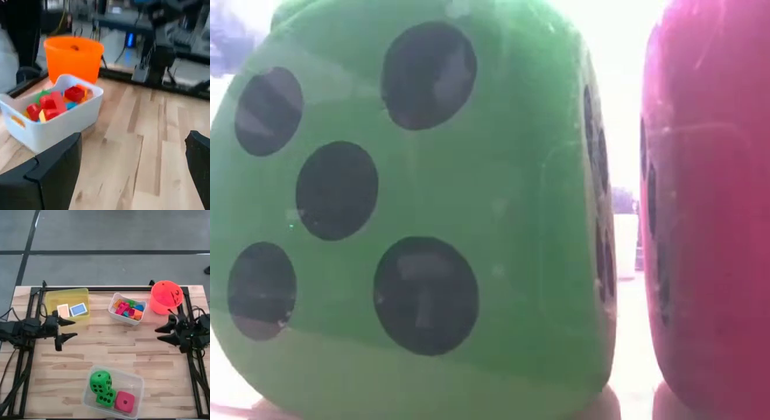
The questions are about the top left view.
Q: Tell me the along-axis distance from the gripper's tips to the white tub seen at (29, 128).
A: Still 0.21m.
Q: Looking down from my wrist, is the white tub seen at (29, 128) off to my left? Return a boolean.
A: true
